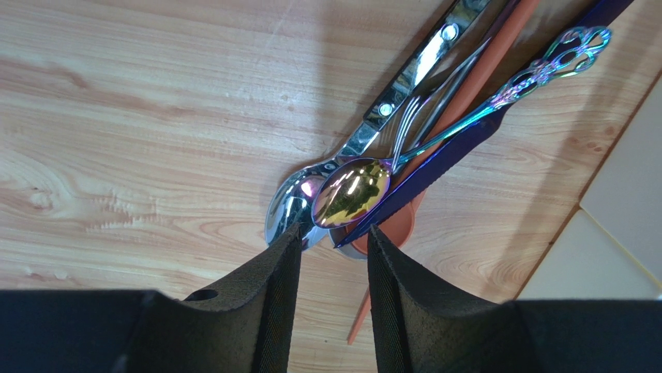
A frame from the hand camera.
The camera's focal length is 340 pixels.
Question: Camera distance of the orange spoon @ column 398, row 225 in millimeters? Answer in a sentence.
Answer: The distance from the camera to the orange spoon @ column 398, row 225 is 209 mm.

Question: what is distance of the silver spoon @ column 287, row 213 to the camera
Answer in millimeters. Answer in a sentence.
Answer: The silver spoon @ column 287, row 213 sits 199 mm from the camera.

Question: Quick one: depth of the iridescent spoon @ column 351, row 192 in millimeters? Answer in a sentence.
Answer: The depth of the iridescent spoon @ column 351, row 192 is 192 mm.

Question: Give the 3D distance separating the orange spoon @ column 398, row 225 and the blue-purple knife @ column 442, row 159. Answer in millimeters. Answer in a sentence.
Answer: From the orange spoon @ column 398, row 225 to the blue-purple knife @ column 442, row 159 it is 50 mm.

Question: For this photo, is point column 367, row 156 or point column 56, row 281 closer to the camera? Answer in a sentence.
Answer: Of point column 367, row 156 and point column 56, row 281, the camera is closer to point column 367, row 156.

Question: Roughly how far is the iridescent spoon @ column 351, row 192 from point column 367, row 156 in the actual scene in millimeters? Answer in a sentence.
Answer: The direct distance between the iridescent spoon @ column 351, row 192 and point column 367, row 156 works out to 26 mm.

Question: What's the camera depth reading for the blue-purple knife @ column 442, row 159 in millimeters? Answer in a sentence.
Answer: Relative to the camera, the blue-purple knife @ column 442, row 159 sits at a depth of 185 mm.

